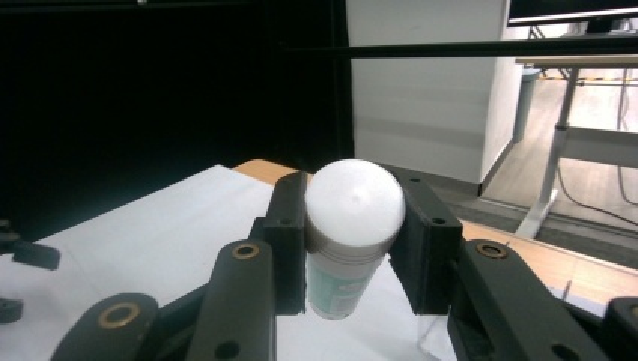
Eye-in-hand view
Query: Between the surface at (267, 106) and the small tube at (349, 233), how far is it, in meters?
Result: 1.375 meters
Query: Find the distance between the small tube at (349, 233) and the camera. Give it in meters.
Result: 0.085 meters
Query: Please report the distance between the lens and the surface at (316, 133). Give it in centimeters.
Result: 149.2 centimeters
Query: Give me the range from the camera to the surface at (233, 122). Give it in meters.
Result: 1.279 meters
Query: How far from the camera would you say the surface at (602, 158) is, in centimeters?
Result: 127.3 centimeters
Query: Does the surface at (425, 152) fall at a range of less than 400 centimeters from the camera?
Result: yep
